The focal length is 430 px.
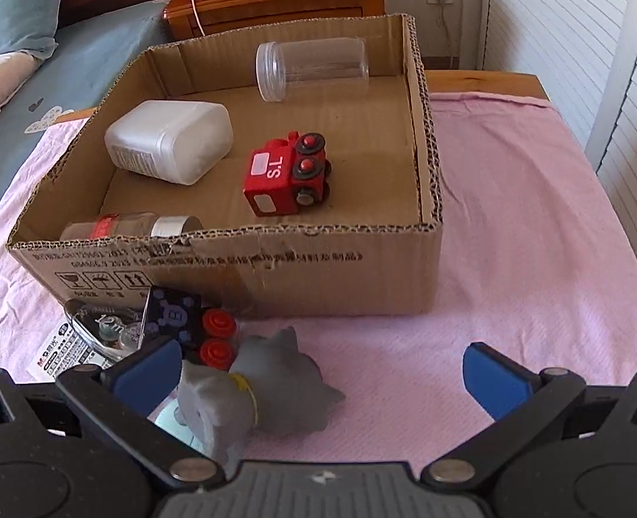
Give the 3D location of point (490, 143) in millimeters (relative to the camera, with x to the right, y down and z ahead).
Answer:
(138, -92, 324)

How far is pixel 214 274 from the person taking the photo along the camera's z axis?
21.8cm

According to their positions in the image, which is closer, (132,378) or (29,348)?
(132,378)

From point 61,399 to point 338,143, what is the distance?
27.8cm

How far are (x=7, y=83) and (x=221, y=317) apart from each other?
856 mm

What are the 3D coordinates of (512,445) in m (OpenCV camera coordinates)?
(0.031, 0.031, 0.062)

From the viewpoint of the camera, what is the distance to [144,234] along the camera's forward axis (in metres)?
0.235

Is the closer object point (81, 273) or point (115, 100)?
point (81, 273)

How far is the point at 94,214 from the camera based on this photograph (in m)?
0.307

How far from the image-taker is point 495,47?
3.552ft

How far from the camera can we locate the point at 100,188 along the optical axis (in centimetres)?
31.4

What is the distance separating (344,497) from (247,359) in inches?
6.19

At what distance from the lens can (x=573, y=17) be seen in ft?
1.970

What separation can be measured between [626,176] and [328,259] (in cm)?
51.8

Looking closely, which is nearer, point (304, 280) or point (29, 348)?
point (304, 280)

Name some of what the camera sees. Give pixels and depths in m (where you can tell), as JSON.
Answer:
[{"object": "red toy train", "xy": [287, 183], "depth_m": 0.258}, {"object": "white plastic container", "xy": [170, 149], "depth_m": 0.274}, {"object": "small bottle", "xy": [133, 228]}, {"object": "clear jar", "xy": [312, 69]}, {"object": "pink cloth", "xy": [545, 262], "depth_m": 0.252}, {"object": "cardboard box", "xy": [245, 274], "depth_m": 0.216}]

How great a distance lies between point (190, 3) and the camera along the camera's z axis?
31.44 inches

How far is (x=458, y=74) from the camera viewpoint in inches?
15.34
